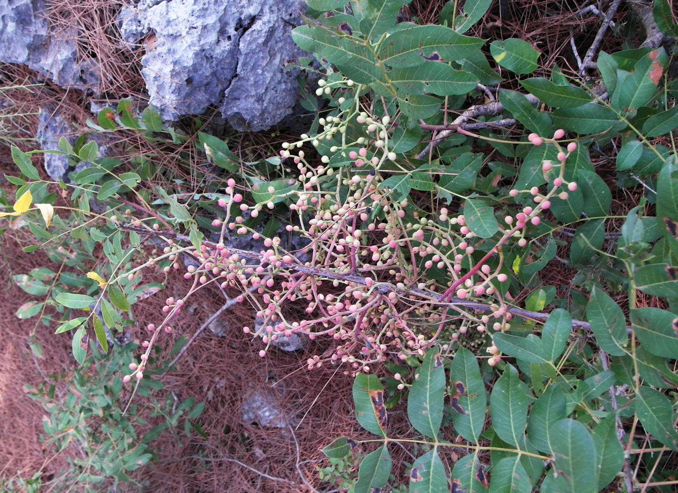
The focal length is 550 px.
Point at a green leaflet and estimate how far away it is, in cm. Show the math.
Location: (469, 396)
Edges: (463, 347), (472, 442)
Span in pixels = sqrt((472 - 463)**2 + (442 - 347)**2) = 95 px
Physical span ~ 4.5 cm
Depth = focal length * physical span / span in pixels = 550 * 4.5 / 95 = 26.1 cm
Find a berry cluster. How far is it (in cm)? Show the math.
Location: (365, 254)
Edges: (165, 267), (525, 244)
Span in pixels = sqrt((525 - 165)**2 + (267 - 244)**2) = 361 px
Physical span ~ 19.9 cm
Depth = focal length * physical span / span in pixels = 550 * 19.9 / 361 = 30.3 cm
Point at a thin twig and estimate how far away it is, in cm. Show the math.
Location: (360, 279)
Edges: (120, 227), (628, 328)
Span in pixels = sqrt((628 - 120)**2 + (328 - 227)**2) = 518 px
Physical span ~ 27.0 cm
Depth = focal length * physical span / span in pixels = 550 * 27.0 / 518 = 28.7 cm
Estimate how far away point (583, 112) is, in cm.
26.6
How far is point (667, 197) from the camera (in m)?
0.22
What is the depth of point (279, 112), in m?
0.38
